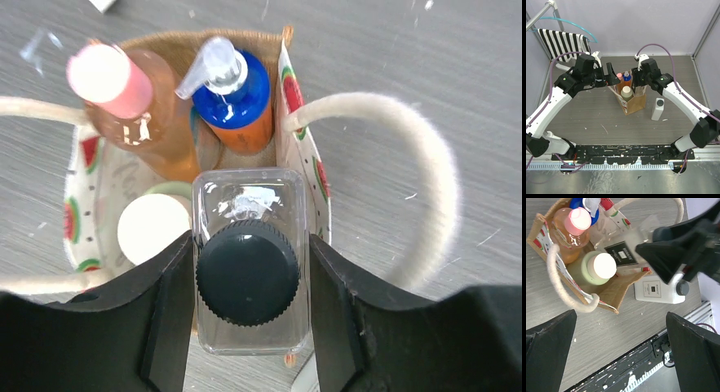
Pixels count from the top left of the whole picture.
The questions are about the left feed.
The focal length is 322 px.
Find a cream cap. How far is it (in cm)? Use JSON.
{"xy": [154, 227], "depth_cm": 19.8}
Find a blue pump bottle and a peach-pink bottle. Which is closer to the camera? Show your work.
Blue pump bottle: at (237, 94), depth ≈ 20.3 cm
Peach-pink bottle: at (122, 89), depth ≈ 15.6 cm
Depths: 15.6 < 20.3
Answer: peach-pink bottle
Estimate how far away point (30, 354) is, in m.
0.045
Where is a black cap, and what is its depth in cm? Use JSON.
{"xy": [248, 274], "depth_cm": 10.5}
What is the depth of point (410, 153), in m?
0.343
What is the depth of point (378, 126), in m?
0.345
